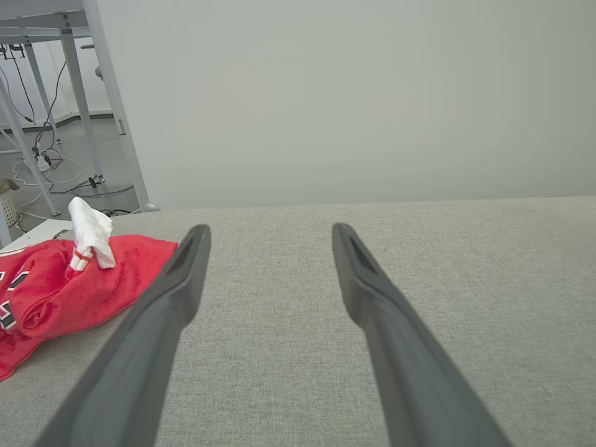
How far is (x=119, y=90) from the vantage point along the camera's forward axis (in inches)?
22.57

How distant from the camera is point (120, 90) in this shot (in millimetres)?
573

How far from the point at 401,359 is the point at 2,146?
293.8 centimetres

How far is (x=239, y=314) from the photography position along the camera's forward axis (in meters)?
0.278

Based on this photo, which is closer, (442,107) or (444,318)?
(444,318)

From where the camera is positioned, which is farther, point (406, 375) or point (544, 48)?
point (544, 48)

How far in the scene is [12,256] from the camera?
10.42 inches

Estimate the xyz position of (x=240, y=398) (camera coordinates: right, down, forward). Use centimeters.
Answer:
(-4.2, 12.7, 21.7)

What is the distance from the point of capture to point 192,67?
1.835 ft

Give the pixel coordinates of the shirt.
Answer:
(41, 292)

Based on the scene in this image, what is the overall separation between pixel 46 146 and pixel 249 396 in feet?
8.094

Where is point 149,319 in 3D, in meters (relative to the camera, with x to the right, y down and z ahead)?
(-0.033, 0.022, 0.065)

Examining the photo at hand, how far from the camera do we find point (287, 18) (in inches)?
20.71

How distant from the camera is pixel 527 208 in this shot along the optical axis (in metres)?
0.473

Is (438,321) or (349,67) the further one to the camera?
(349,67)

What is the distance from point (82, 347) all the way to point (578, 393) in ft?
1.267

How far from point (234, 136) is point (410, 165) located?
0.387m

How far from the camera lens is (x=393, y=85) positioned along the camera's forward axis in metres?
0.598
